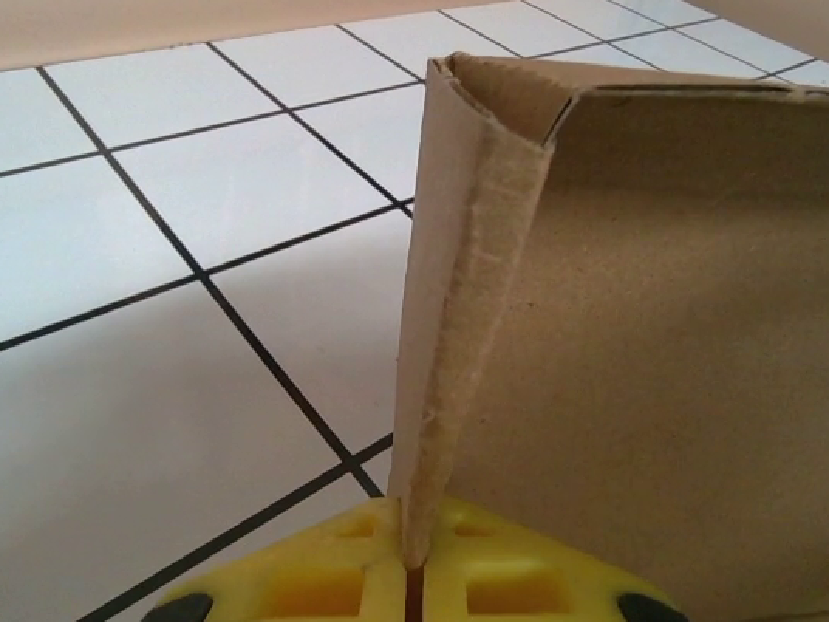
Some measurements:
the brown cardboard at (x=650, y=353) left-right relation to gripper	Right.
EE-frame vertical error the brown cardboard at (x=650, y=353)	10 millimeters up.
